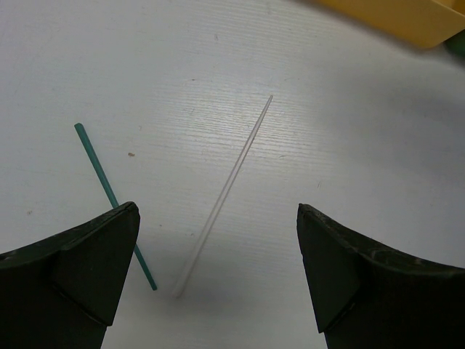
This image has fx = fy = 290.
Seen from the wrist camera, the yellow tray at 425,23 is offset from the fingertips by twenty centimetres right.
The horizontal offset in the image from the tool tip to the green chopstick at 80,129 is fifteen centimetres left.
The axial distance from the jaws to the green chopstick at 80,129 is fourteen centimetres.
